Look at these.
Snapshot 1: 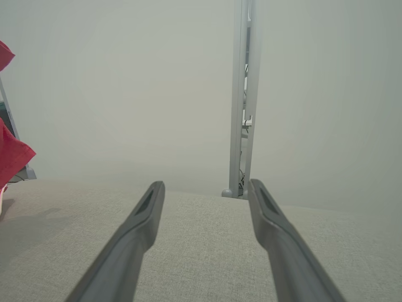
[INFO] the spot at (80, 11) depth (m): 0.675
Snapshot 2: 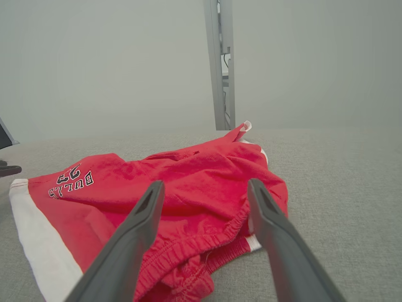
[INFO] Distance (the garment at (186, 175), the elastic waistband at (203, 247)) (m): 0.100
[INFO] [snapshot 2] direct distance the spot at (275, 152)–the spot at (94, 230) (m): 0.258
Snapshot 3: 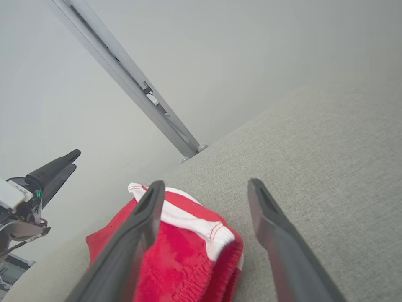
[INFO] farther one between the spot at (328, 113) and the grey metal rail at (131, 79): grey metal rail at (131, 79)
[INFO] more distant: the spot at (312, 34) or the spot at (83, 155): spot at (83, 155)
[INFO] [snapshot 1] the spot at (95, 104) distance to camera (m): 0.758
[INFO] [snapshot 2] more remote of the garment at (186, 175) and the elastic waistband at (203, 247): garment
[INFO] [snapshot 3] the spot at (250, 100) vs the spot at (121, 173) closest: spot at (250, 100)
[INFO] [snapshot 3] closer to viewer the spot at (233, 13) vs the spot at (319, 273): spot at (319, 273)
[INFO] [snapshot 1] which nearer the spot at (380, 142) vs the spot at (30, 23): spot at (380, 142)
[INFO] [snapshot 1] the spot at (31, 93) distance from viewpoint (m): 0.827
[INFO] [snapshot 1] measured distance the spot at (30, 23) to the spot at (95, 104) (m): 0.355
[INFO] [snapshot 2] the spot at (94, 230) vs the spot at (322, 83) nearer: spot at (94, 230)
